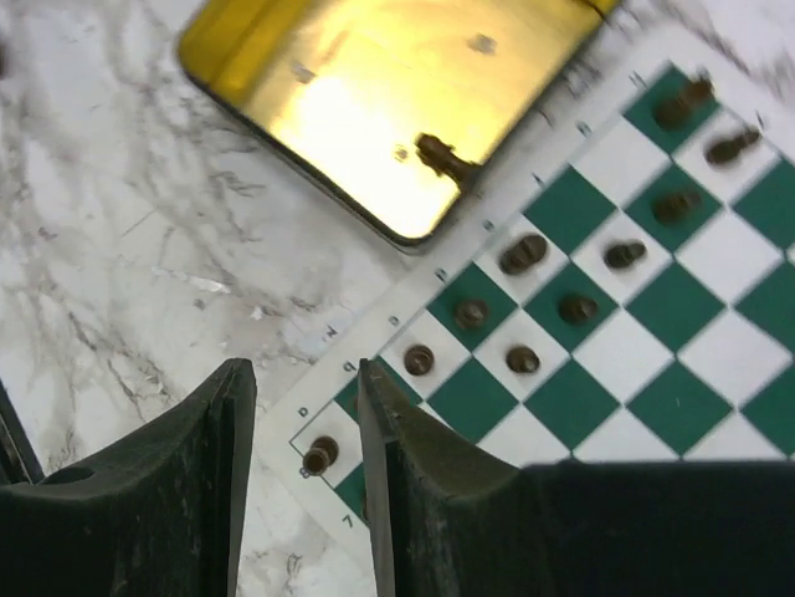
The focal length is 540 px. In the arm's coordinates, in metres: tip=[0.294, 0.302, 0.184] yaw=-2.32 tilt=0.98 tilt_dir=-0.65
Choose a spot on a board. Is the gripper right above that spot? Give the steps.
Board: pixel (698, 372)
Where the gripper would land: (357, 363)
Offset right in the image ≈ 0.180 m
Offset up in the image ≈ -0.005 m
Image right, in the arm's axes = (cos(yaw), sin(yaw)) = (cos(-2.32), sin(-2.32)) = (-0.681, -0.732)
Image up, in the arm's axes = (-sin(yaw), cos(yaw)) = (0.732, -0.681)
Move = offset right * image right + offset up * image up = 0.180 * (-0.681, -0.732) + (-0.005) * (0.732, -0.681) = (-0.126, -0.128) m
Target = tip + move = (0.294, 0.302) + (-0.126, -0.128) = (0.168, 0.174) m
Distance to move = sqrt((-0.126)^2 + (-0.128)^2) = 0.180 m
Lined up (within 0.02 m)? 0.180 >= 0.02, so no
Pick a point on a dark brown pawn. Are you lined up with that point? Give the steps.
Dark brown pawn: pixel (322, 454)
Where the gripper would land: (357, 363)
Offset right in the image ≈ -0.019 m
Offset up in the image ≈ -0.050 m
Image right, in the arm's axes = (cos(yaw), sin(yaw)) = (cos(-2.32), sin(-2.32)) = (-0.681, -0.732)
Image up, in the arm's axes = (-sin(yaw), cos(yaw)) = (0.732, -0.681)
Move = offset right * image right + offset up * image up = -0.019 * (-0.681, -0.732) + (-0.050) * (0.732, -0.681) = (-0.024, 0.048) m
Target = tip + move = (0.294, 0.302) + (-0.024, 0.048) = (0.270, 0.350) m
Distance to move = sqrt((-0.024)^2 + 0.048^2) = 0.054 m
Lined up (within 0.02 m)? 0.054 >= 0.02, so no
